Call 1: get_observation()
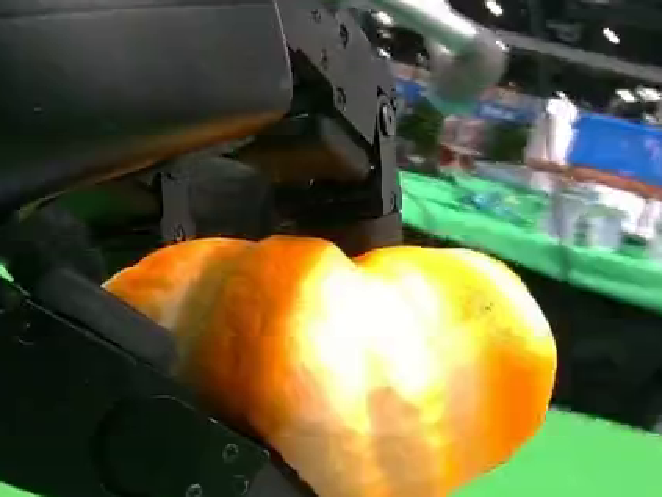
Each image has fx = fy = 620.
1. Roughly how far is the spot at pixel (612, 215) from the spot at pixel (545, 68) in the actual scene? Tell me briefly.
Roughly 363.6 cm.
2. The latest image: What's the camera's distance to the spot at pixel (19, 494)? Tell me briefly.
Maybe 24.4 cm.
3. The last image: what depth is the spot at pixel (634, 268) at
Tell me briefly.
Roughly 80.3 cm.
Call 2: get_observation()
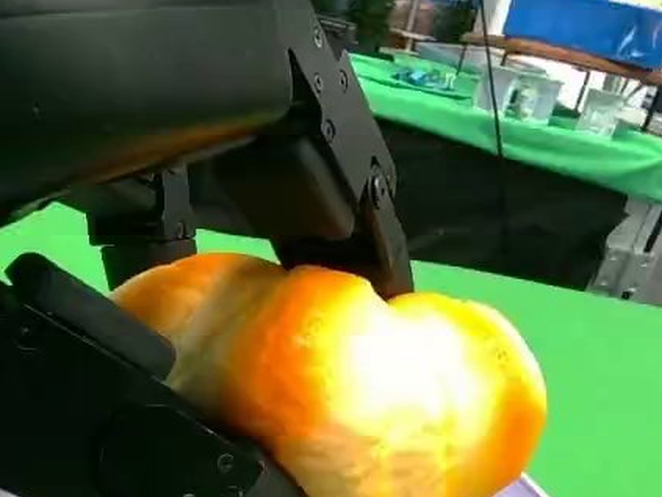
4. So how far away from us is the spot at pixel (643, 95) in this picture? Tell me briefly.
About 90.0 cm from the camera.
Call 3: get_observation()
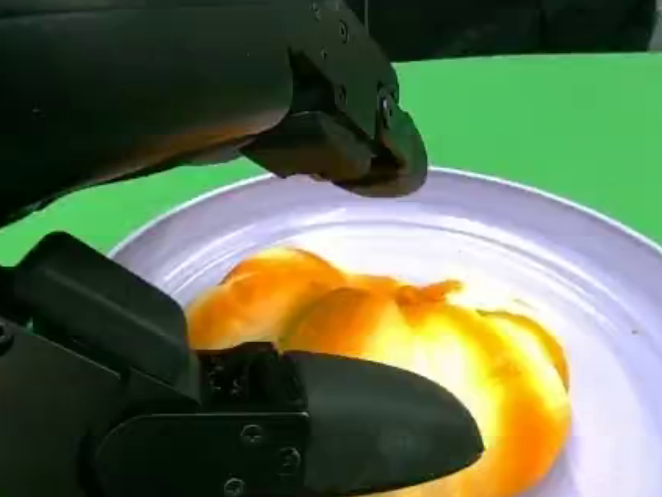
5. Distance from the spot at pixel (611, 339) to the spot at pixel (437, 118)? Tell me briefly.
roughly 20.6 cm
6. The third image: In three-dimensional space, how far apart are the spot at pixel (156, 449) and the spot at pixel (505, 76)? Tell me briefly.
Looks like 40.6 cm.
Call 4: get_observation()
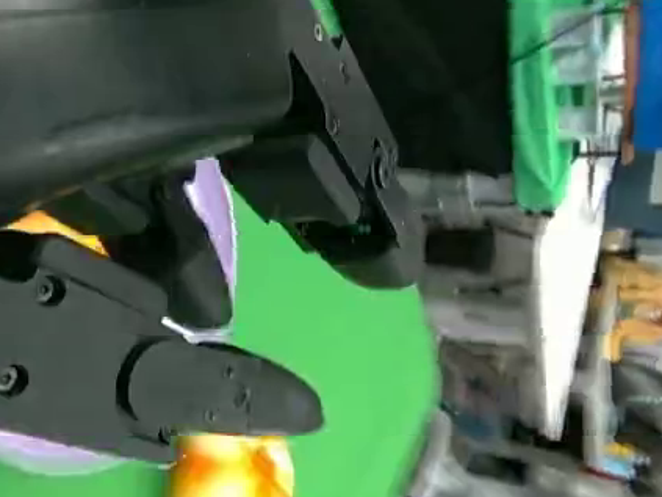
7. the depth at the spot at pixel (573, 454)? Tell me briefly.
257.7 cm or so.
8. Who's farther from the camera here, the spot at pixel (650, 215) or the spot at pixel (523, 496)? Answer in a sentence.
The spot at pixel (523, 496) is the farther one.
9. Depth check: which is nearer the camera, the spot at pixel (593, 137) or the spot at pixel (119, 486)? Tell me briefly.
Should be the spot at pixel (119, 486).
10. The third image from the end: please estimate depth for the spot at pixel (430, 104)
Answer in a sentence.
It's about 80.9 cm away.
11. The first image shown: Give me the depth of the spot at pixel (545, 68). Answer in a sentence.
I'd say 414.1 cm.
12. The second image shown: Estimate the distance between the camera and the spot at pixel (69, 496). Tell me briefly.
Approximately 8.2 cm.
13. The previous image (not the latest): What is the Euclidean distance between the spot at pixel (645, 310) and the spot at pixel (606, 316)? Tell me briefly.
roughly 1.2 cm
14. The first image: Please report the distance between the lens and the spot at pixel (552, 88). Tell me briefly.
Approximately 415.4 cm.
